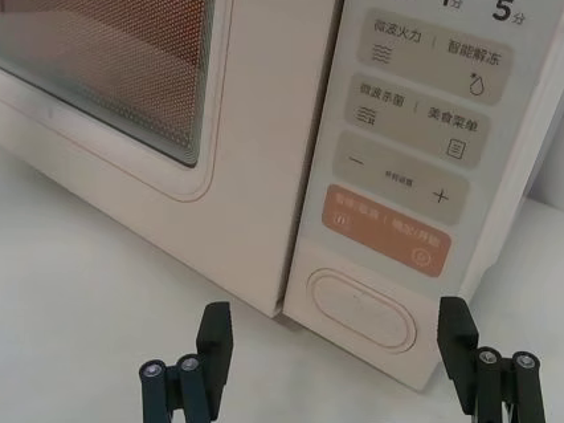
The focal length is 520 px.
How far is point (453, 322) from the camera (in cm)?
16.2
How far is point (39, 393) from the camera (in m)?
0.224
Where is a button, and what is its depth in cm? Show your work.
Location: (347, 301)
Endpoints: (308, 282), (414, 337)
Size in the image = sqrt((414 - 308)**2 + (337 - 282)**2) = 119 px
Physical size ~ 5.7 cm
Distance = focal length * physical size / size in the image = 520 * 5.7 / 119 = 24.9 cm
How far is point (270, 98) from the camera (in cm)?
24.1
